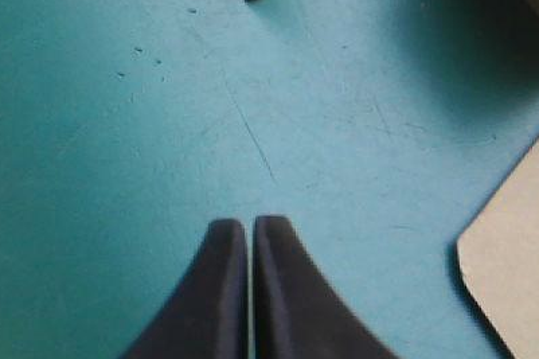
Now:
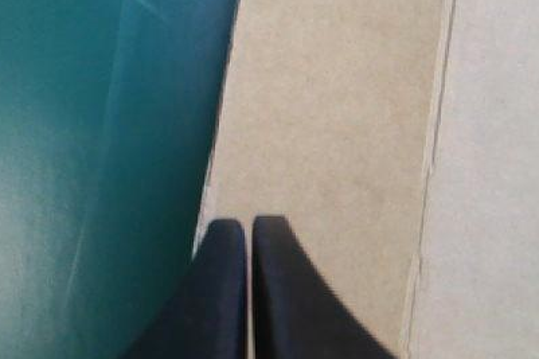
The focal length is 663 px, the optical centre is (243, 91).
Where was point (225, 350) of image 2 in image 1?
on the gripper
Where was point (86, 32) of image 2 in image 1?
out of view
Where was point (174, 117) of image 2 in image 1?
out of view
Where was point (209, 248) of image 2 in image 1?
on the gripper
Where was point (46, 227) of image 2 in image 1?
out of view
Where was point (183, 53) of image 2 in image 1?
out of view
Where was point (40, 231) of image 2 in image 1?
out of view
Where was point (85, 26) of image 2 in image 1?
out of view
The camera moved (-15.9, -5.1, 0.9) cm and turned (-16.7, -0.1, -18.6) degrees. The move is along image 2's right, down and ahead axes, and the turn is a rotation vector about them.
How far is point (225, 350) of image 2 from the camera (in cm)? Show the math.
In image 1: it moves with the camera, so can't triangulate
Depth ≈ 7.6 cm
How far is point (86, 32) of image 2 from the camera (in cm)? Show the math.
In image 1: out of view, so can't triangulate
Depth ≈ 24.8 cm
